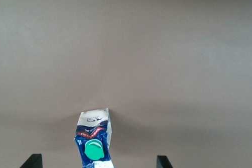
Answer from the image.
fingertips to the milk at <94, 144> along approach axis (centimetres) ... 16.8
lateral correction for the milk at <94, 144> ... left
